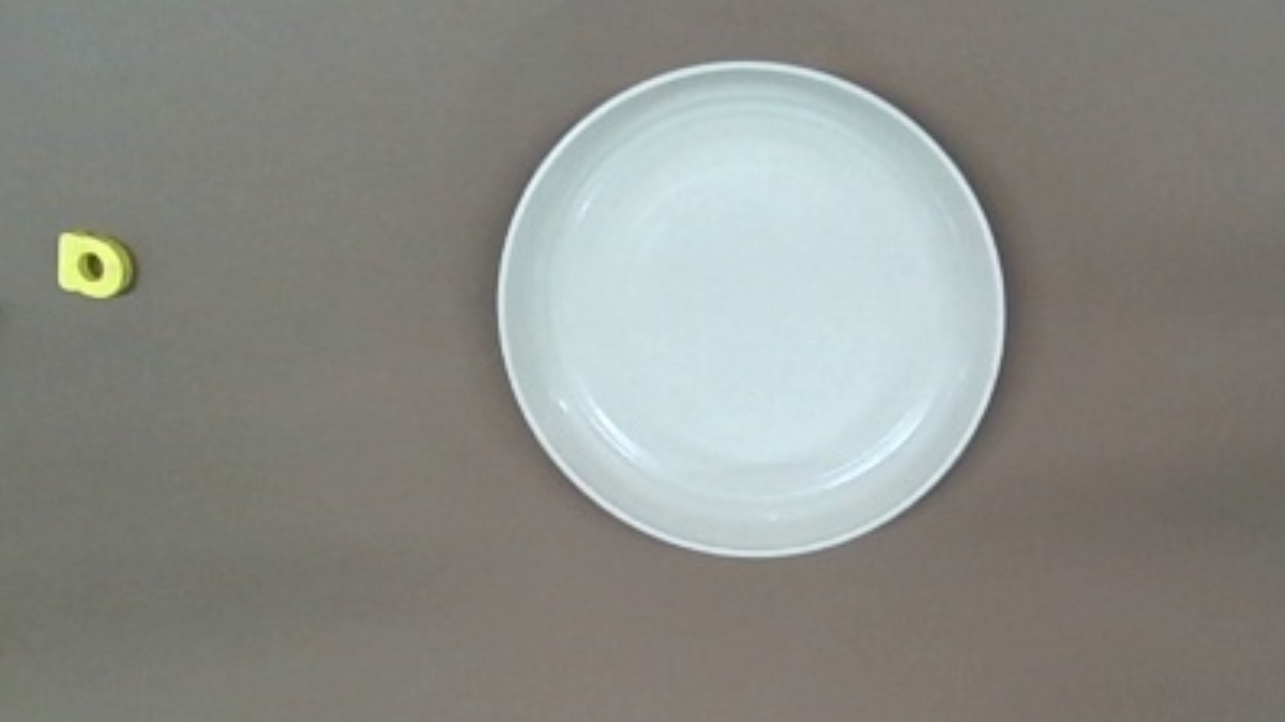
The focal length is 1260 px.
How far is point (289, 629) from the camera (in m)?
0.572
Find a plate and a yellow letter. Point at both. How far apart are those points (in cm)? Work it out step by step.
Plate: at (752, 270), depth ≈ 50.2 cm
Yellow letter: at (98, 267), depth ≈ 50.9 cm
Gap across the image ≈ 26.8 cm
Depth gap = 50.9 − 50.2 = 0.7 cm
Total distance = √(gap across the image² + depth gap²) = √(26.8² + 0.7²) = 26.8 cm
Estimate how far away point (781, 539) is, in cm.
53.2
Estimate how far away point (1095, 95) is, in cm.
48.2
